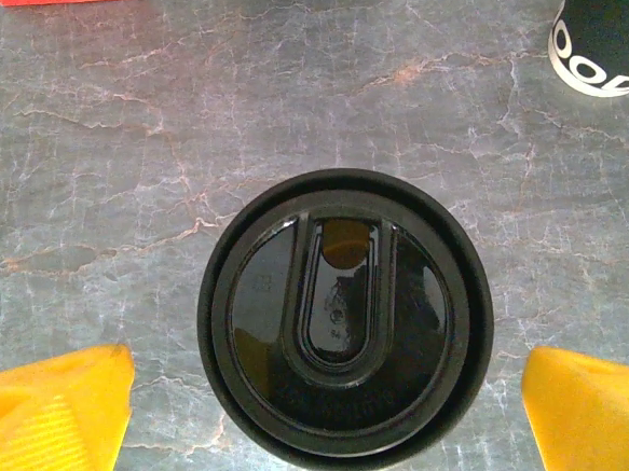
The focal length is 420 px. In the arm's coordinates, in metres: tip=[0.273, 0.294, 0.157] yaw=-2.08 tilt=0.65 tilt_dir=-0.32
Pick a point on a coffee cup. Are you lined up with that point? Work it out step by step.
Coffee cup: at (345, 315)
Where the gripper would land if lowered vertically: (340, 352)
Gap right in the image ≈ 0.001 m
Gap up in the image ≈ 0.010 m
Image right, in the arm's axes = (cos(yaw), sin(yaw)) = (cos(-2.08), sin(-2.08)) = (-0.487, -0.873)
Image up, in the arm's axes = (-sin(yaw), cos(yaw)) = (0.873, -0.487)
Move = gap right × image right + gap up × image up = 0.001 × (-0.487, -0.873) + 0.010 × (0.873, -0.487) = (0.008, -0.006) m
New position = tip + move = (0.273, 0.294) + (0.008, -0.006) = (0.281, 0.288) m
Length of the move = √(0.008² + (-0.006)²) = 0.010 m
Lined up (within 0.02 m)? 0.010 < 0.02, so yes
